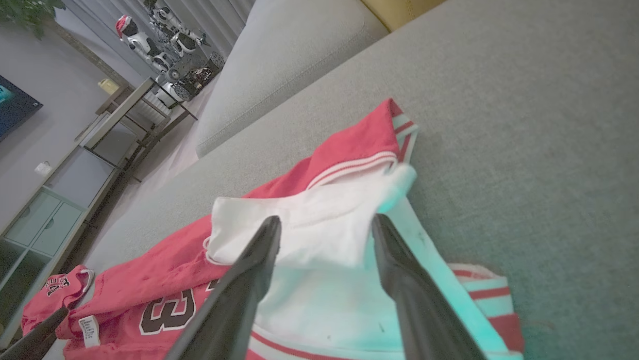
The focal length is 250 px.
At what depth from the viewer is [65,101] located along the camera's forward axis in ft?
8.255

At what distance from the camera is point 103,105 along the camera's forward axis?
2.636 metres

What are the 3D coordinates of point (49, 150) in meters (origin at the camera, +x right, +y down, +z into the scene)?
(-2.391, -0.263, 2.190)

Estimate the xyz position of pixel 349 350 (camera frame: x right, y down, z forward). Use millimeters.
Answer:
(15, 86, 120)

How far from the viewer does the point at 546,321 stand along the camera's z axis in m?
0.097

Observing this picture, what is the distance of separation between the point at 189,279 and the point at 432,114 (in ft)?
0.787

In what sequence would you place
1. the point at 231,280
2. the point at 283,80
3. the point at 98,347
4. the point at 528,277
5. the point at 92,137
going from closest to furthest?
the point at 231,280
the point at 528,277
the point at 98,347
the point at 283,80
the point at 92,137

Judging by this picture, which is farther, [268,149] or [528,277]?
[268,149]

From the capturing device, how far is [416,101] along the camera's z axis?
216 mm

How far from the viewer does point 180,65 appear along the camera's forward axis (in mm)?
3090

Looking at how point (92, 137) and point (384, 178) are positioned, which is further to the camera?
point (92, 137)

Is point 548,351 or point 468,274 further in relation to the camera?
point 468,274

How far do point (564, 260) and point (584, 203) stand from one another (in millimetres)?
31

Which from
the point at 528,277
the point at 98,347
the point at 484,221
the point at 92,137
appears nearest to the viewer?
the point at 528,277

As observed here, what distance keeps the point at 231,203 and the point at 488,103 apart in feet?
0.626

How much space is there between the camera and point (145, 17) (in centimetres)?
324.0

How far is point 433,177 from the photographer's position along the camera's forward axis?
0.537ft

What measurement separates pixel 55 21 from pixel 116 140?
153.7 centimetres

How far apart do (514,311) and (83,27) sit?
4601 millimetres

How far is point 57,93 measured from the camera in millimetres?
2482

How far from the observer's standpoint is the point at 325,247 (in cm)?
12.6

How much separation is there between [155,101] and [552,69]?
385.6 cm

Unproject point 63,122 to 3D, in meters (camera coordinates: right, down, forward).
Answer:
(-2.462, -0.557, 2.415)
